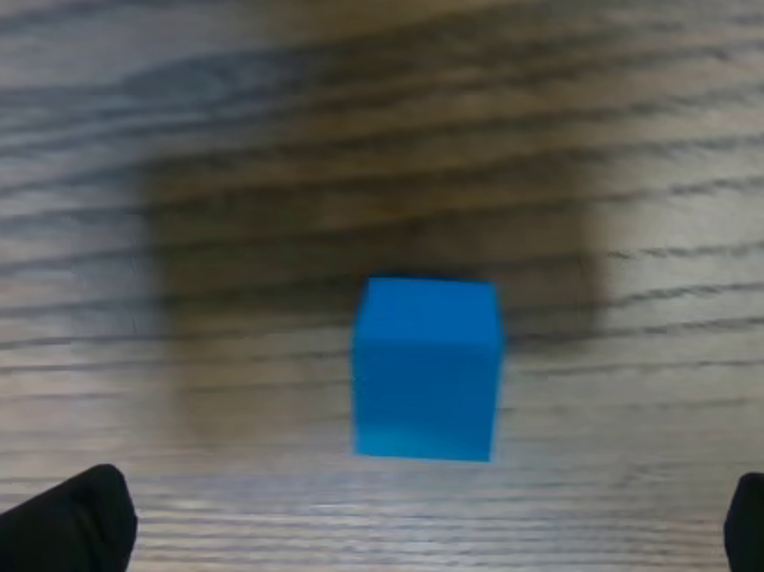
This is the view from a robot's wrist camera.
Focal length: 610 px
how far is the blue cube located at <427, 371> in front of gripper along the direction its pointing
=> 18 mm
